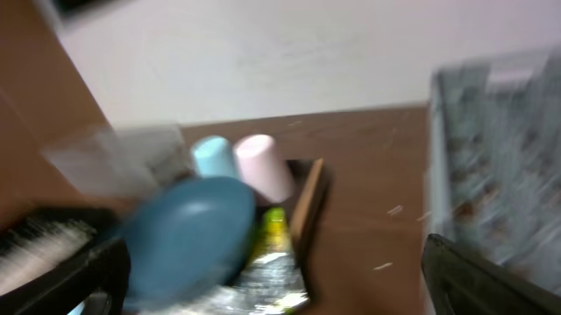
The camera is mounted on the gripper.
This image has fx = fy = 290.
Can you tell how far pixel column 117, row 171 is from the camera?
20.6 inches

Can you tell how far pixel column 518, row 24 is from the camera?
16.6 inches

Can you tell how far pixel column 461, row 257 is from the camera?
3.0 inches

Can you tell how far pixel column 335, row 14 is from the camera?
20.4 inches

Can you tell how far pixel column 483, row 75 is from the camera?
15.1 inches

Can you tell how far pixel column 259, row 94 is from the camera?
26.7 inches

